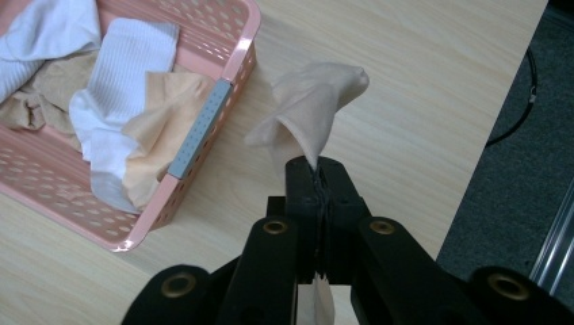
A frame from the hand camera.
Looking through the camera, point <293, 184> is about 8.9 centimeters away.
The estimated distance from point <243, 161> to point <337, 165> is 19.6 centimeters.
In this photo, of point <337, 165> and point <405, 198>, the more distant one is point <405, 198>.
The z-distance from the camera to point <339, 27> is 30.7 centimeters.
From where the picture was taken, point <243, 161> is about 29.2 centimeters away.
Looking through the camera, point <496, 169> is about 96.1 centimeters away.
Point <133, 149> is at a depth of 27.8 centimeters.
